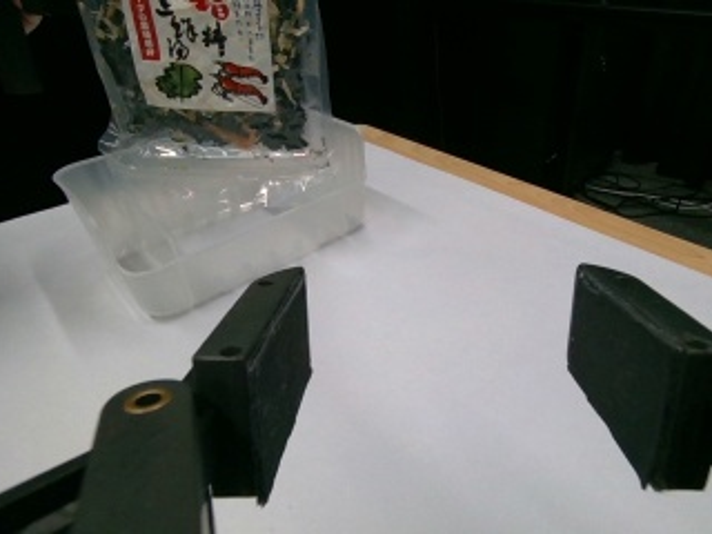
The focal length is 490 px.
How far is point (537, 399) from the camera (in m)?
0.297
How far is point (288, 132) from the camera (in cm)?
39.9
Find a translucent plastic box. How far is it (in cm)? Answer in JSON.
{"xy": [194, 232], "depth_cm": 47.8}
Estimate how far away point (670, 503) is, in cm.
24.1
